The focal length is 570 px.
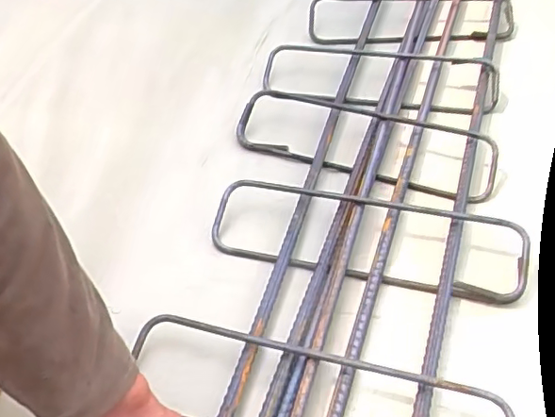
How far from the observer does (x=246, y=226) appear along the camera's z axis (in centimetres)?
60.2

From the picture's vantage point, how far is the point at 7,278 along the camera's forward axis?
10.78 inches

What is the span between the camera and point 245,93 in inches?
31.78

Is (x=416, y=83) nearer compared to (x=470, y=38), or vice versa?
(x=416, y=83)

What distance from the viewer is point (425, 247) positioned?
1.913 feet

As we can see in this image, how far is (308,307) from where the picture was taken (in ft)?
1.661

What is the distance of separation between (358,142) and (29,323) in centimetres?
47.5

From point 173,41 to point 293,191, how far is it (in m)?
0.433

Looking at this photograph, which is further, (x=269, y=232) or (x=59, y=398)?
(x=269, y=232)

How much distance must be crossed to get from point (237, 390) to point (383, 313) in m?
0.158

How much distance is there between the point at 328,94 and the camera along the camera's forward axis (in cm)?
76.5

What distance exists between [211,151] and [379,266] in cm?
25.8

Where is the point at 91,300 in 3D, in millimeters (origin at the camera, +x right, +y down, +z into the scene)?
(-102, 50, 313)

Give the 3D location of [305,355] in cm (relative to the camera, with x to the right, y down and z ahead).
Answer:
(2.3, 11.9, 46.4)

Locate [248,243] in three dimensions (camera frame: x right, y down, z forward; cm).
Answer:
(-3.0, 3.6, 58.4)

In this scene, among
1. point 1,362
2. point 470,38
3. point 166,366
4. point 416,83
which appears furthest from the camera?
point 470,38

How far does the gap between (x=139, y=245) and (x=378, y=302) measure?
0.246m

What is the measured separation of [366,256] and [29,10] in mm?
842

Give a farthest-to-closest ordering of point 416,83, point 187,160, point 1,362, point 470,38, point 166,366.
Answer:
point 470,38, point 416,83, point 187,160, point 166,366, point 1,362

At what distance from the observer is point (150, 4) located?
3.171 ft

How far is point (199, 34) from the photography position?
3.003 feet

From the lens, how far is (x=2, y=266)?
27.1 centimetres

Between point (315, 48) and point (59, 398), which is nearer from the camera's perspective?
point (59, 398)
